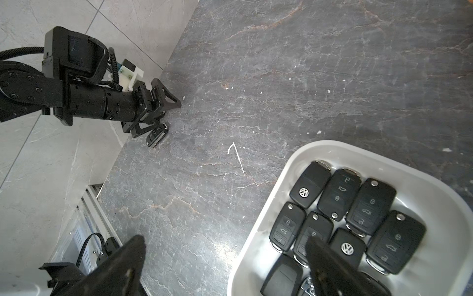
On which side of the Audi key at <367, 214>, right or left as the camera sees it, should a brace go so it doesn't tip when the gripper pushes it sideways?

right

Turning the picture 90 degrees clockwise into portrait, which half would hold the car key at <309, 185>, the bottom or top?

bottom

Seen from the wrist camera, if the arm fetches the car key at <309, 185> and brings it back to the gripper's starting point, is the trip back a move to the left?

yes

